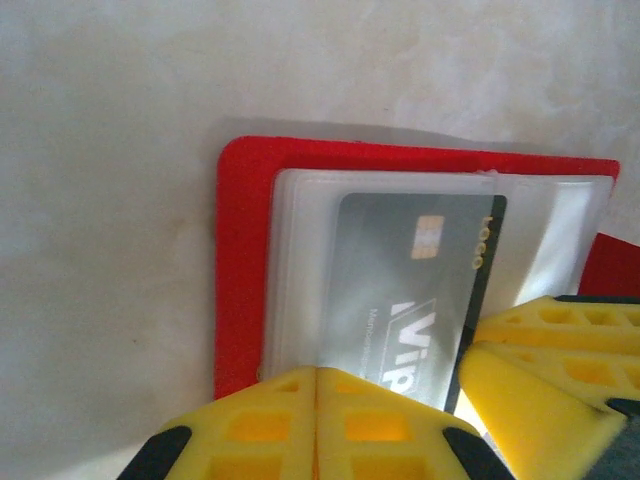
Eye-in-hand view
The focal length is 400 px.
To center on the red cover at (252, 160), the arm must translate left.
